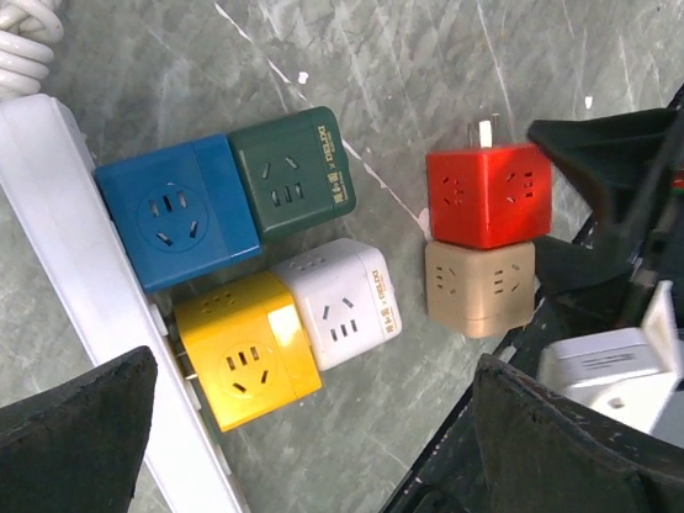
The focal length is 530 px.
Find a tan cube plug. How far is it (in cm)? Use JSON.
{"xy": [477, 280], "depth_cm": 34.0}
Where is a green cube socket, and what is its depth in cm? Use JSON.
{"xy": [289, 151], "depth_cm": 26.1}
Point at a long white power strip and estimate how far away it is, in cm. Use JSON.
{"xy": [31, 138], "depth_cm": 19.5}
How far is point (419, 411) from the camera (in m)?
0.414
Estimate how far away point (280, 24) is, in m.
0.304
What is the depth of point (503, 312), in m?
0.353
